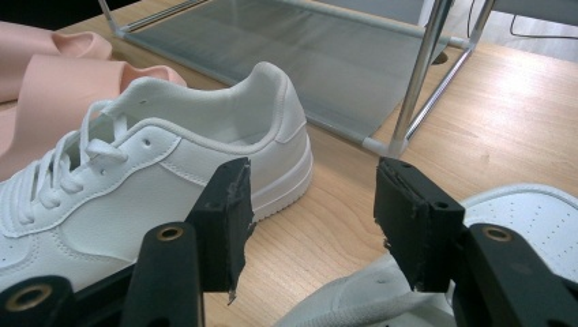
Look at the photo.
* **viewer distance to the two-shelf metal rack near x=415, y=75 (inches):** 8.3
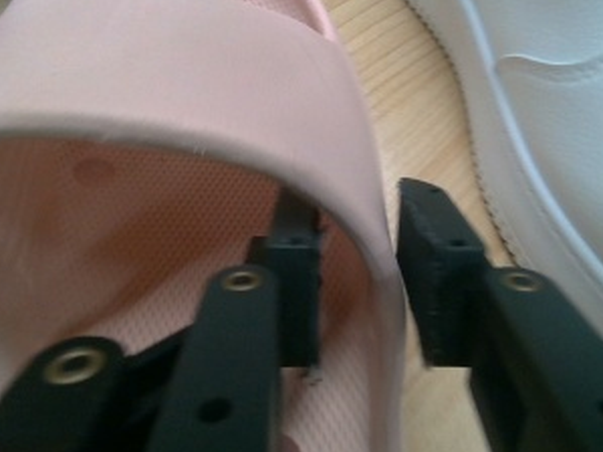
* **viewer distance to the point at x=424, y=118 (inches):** 6.8
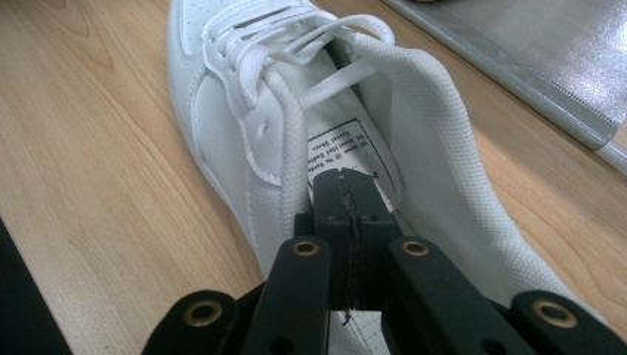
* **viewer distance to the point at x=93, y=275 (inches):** 6.7
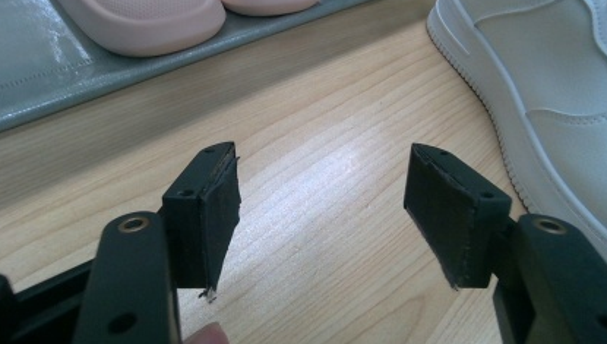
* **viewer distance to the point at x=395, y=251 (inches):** 6.8
